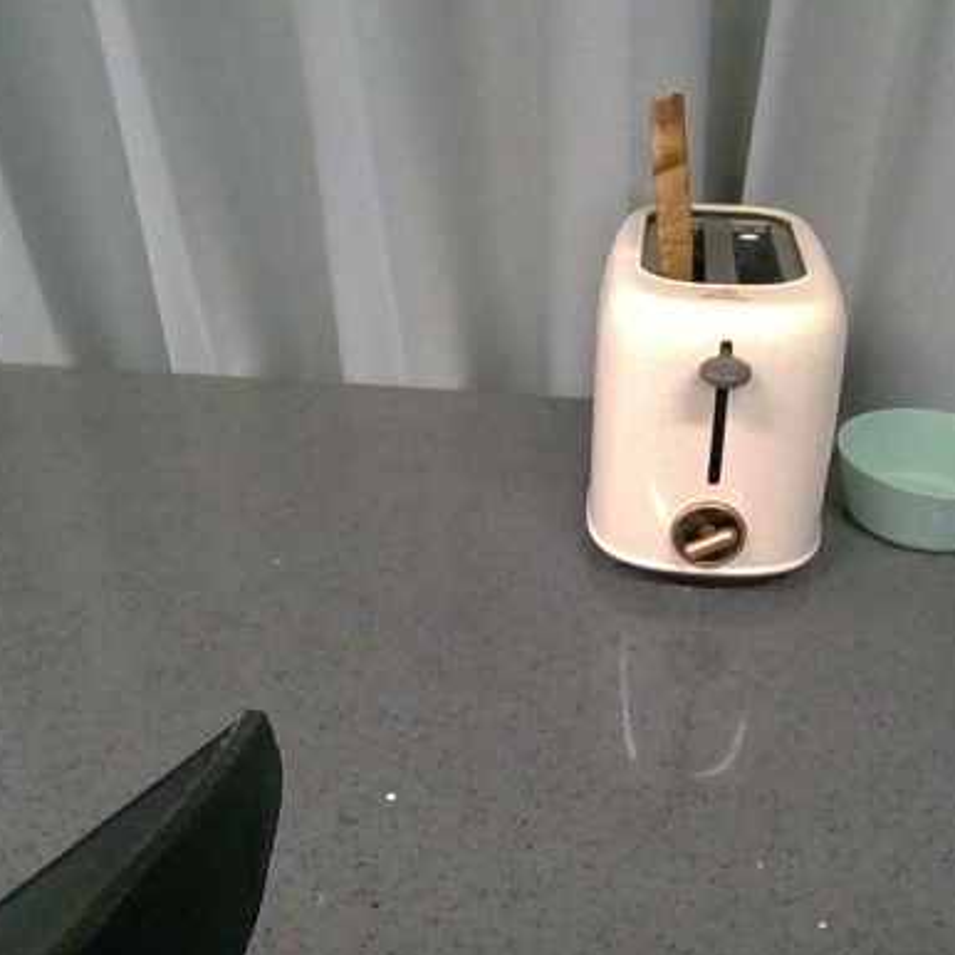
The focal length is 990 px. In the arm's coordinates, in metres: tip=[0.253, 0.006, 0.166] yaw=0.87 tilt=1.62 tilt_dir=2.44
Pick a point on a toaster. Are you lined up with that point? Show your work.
Toaster: pixel (718, 387)
Spot straight below the gripper: below the picture
Gap right in the picture ≈ 0.061 m
Gap up in the picture ≈ 0.374 m
Picture right, in the arm's axes = (cos(yaw), sin(yaw)) = (cos(0.87), sin(0.87)) = (0.645, 0.764)
Picture up, in the arm's axes = (-sin(yaw), cos(yaw)) = (-0.764, 0.645)
Move = gap right × picture right + gap up × picture up = 0.061 × (0.645, 0.764) + 0.374 × (-0.764, 0.645) = (-0.246, 0.288) m
Target = tip + move = (0.253, 0.006) + (-0.246, 0.288) = (0.007, 0.294) m
Length of the move = √((-0.246)² + 0.288²) = 0.379 m
Lined up (within 0.02 m)? 0.379 ≥ 0.02, so no
